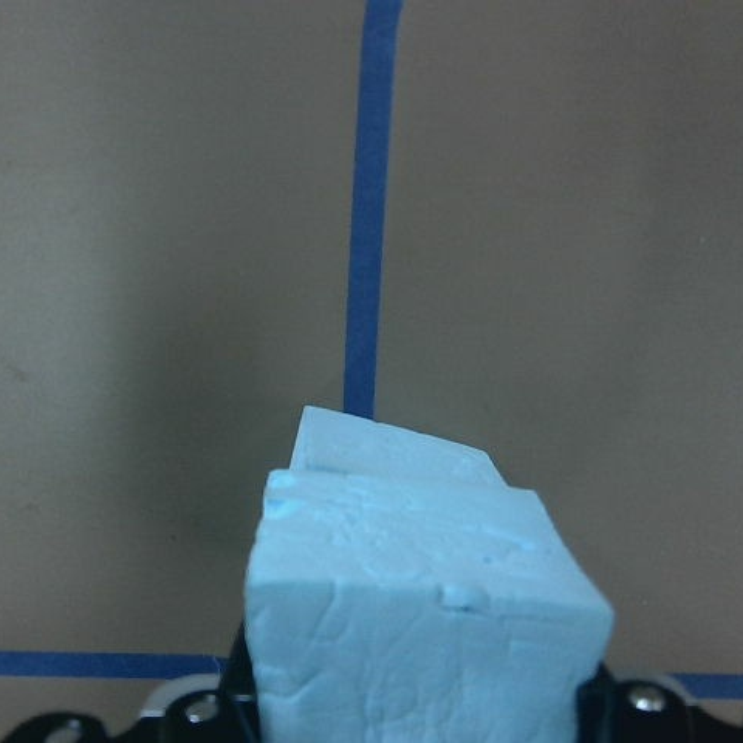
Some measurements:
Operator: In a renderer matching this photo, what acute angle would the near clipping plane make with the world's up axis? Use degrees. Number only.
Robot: 78
